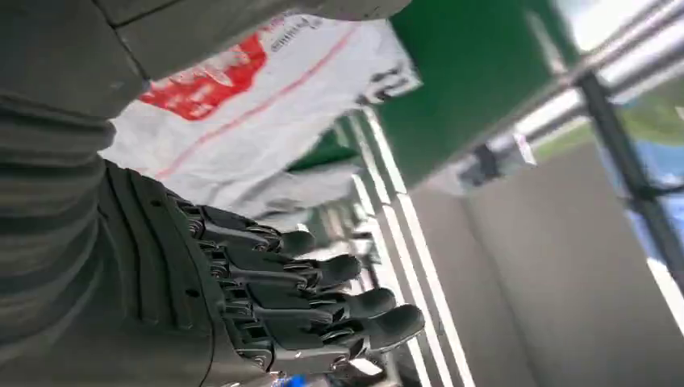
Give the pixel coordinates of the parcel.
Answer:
(266,104)

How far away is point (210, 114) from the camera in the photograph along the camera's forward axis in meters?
0.323
